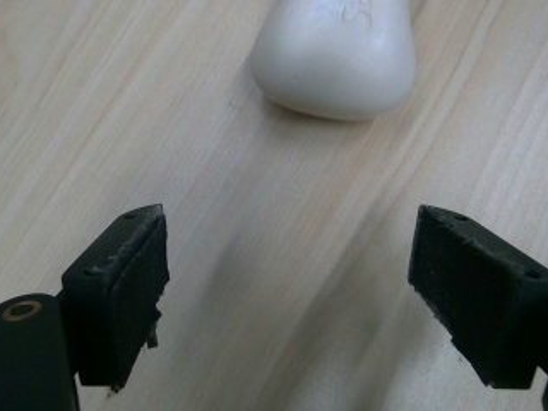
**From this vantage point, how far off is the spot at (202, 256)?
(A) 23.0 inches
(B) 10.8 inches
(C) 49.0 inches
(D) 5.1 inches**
(D) 5.1 inches

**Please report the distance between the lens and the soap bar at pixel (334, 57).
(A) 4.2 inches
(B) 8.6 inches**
(A) 4.2 inches

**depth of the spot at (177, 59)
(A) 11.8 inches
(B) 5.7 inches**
(B) 5.7 inches

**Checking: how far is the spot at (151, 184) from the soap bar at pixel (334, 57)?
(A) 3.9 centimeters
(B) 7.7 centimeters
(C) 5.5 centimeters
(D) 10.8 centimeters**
(B) 7.7 centimeters

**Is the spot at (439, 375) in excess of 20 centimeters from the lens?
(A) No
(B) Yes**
(A) No

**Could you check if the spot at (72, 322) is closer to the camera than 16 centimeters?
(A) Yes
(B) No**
(A) Yes

